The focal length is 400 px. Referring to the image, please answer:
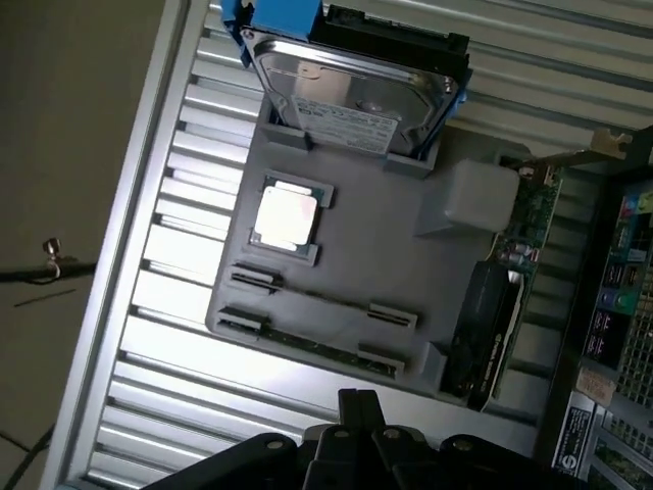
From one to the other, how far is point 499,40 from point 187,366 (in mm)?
372

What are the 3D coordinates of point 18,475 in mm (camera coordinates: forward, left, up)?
(417, 321, -236)

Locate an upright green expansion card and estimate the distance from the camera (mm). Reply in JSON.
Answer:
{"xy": [500, 296], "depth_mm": 241}

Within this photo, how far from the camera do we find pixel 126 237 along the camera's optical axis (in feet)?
1.124

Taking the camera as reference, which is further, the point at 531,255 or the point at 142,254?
the point at 142,254

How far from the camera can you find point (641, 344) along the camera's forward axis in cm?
24.9

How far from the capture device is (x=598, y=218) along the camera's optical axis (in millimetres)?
302

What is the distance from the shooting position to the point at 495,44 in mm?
325

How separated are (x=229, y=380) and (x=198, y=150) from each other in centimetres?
19.3

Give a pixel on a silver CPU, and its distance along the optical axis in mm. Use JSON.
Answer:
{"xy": [288, 214], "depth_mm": 307}

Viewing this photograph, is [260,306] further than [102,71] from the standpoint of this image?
No

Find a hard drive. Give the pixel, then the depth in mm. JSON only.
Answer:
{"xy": [352, 97], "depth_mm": 204}

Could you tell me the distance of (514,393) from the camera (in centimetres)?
32.1

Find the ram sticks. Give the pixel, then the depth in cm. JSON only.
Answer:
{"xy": [321, 298], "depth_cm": 30.1}

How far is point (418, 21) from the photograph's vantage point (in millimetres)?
329

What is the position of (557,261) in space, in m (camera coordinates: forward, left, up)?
(0.319, -0.186, -0.010)

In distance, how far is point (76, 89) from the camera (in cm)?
125.2

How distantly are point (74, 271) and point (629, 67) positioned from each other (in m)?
0.657

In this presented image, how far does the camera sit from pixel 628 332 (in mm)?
260

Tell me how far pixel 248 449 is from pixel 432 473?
0.144ft

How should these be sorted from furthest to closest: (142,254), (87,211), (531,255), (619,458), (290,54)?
(87,211)
(142,254)
(619,458)
(531,255)
(290,54)
